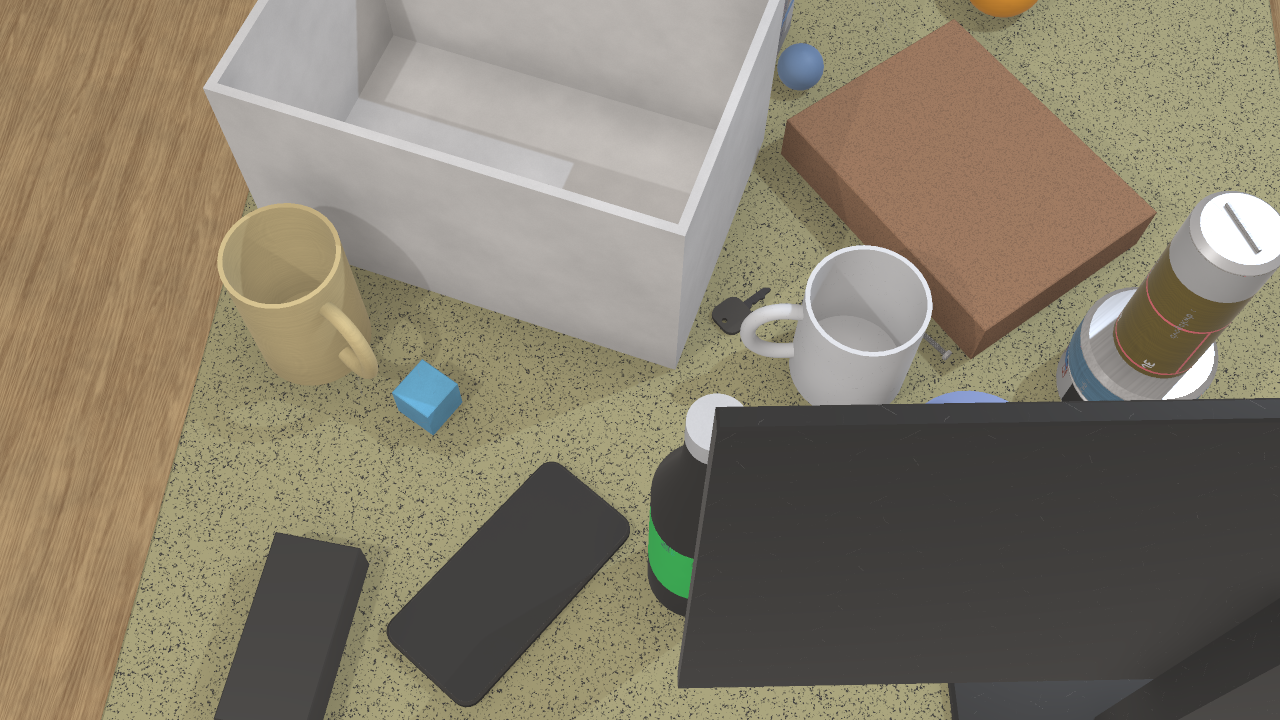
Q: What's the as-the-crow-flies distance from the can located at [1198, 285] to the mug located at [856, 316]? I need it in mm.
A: 243 millimetres
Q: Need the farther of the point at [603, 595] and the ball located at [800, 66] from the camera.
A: the ball located at [800, 66]
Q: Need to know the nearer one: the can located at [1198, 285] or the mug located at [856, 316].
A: the can
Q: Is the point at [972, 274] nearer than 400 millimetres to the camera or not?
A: no
